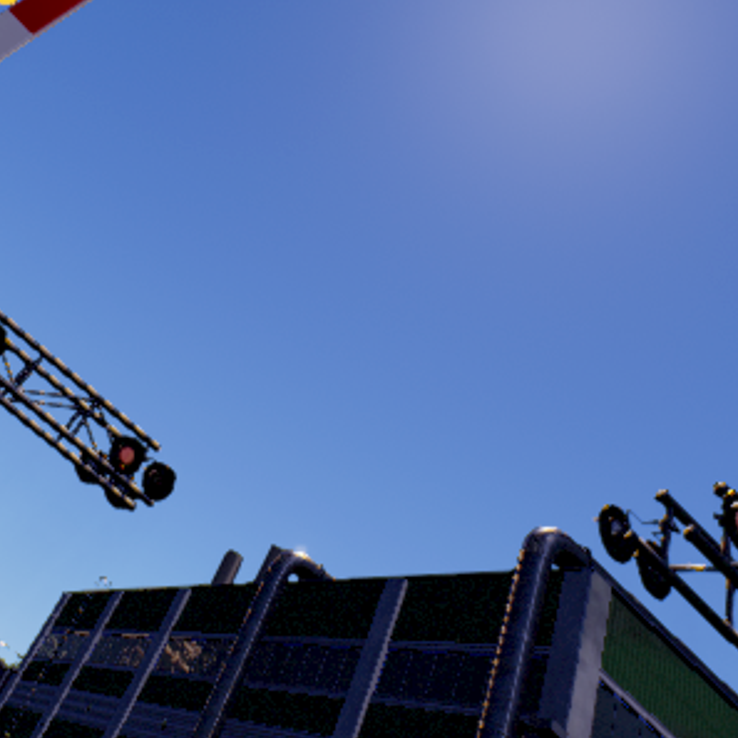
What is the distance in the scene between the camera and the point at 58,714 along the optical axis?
149ft

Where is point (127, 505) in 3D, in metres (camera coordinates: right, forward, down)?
(-4.86, 16.19, 2.51)

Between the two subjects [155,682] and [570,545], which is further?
[155,682]

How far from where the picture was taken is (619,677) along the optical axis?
26.2 metres

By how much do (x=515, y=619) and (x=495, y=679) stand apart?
66.8 inches

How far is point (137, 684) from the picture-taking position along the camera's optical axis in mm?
40897

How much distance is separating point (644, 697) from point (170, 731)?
20.1 metres

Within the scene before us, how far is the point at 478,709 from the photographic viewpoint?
26461 millimetres

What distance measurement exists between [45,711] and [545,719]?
33.7m

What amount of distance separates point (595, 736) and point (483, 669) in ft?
11.7

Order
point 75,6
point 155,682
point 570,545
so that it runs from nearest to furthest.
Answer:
point 75,6 → point 570,545 → point 155,682

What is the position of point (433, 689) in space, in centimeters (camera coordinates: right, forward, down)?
(174, 2829, 954)

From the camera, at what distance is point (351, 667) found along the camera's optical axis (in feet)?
104

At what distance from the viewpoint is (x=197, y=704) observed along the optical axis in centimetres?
3675

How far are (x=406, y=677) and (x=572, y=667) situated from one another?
6.68 meters

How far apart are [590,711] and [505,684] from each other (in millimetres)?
2347

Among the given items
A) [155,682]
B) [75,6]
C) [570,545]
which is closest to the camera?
[75,6]

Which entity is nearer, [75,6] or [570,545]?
[75,6]

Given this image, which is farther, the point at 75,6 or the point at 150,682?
the point at 150,682

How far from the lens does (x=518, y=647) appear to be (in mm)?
24897

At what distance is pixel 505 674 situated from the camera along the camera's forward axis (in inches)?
963

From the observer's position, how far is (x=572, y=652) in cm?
2507

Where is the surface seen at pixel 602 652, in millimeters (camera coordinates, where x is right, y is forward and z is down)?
(6388, 25993, 7541)
